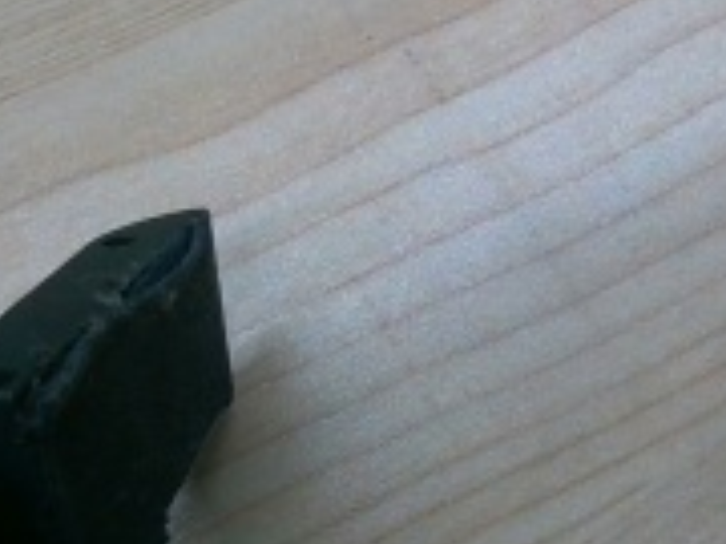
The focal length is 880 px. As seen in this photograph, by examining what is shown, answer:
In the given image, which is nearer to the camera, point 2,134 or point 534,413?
point 534,413

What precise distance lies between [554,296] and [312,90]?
44 mm

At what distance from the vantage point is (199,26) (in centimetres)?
12.9

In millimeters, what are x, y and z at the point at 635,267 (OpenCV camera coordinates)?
(34, -1, 104)

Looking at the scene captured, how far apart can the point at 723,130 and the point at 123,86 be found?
0.267ft

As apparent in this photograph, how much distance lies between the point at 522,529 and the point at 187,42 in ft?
0.27

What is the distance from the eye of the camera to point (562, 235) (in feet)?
0.35

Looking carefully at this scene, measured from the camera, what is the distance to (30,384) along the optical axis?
0.221 ft

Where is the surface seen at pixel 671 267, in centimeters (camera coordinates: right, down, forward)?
(3.8, -0.1, 10.4)

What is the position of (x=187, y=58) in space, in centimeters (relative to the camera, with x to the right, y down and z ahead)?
(-2.3, -2.9, 12.6)

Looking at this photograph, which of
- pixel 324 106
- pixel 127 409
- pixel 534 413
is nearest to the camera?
pixel 127 409

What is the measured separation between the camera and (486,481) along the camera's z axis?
96 mm

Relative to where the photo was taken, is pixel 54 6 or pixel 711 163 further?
pixel 54 6

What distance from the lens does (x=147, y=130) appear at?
12.2 cm

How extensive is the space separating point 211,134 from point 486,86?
3.7 cm

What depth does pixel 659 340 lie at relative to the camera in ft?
0.33

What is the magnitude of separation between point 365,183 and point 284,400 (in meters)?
0.03

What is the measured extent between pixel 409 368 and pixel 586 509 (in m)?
0.03

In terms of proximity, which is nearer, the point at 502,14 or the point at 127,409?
the point at 127,409

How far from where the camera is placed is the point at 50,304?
3.08 inches

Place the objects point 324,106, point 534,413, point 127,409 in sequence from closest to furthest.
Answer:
point 127,409 → point 534,413 → point 324,106

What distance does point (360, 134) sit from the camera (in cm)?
11.8

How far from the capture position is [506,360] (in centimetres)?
10.2
